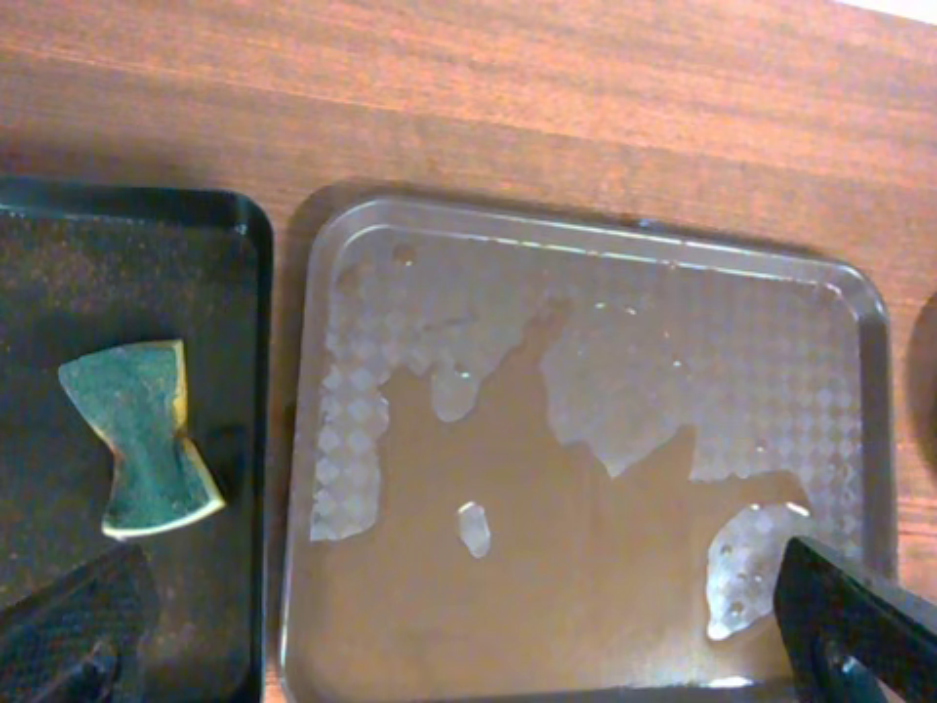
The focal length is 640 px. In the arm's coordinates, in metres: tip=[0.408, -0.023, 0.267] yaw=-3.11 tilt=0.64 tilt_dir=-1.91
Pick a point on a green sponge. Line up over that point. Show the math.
Green sponge: pixel (123, 383)
Going straight down, the gripper lands at: (344, 475)
Error right in the picture ~ -0.109 m
Error up in the picture ~ 0.046 m
Picture right, in the arm's axes = (cos(yaw), sin(yaw)) = (cos(-3.11), sin(-3.11)) = (-1.000, -0.032)
Picture up, in the arm's axes = (-sin(yaw), cos(yaw)) = (0.032, -1.000)
Move = error right * picture right + error up * picture up = -0.109 * (-1.000, -0.032) + 0.046 * (0.032, -1.000) = (0.110, -0.043) m
New position = tip + move = (0.408, -0.023) + (0.110, -0.043) = (0.518, -0.066) m
Distance to move = sqrt(0.110**2 + (-0.043)**2) = 0.118 m
Already lined up (within 0.02 m)? 0.118 >= 0.02, so no
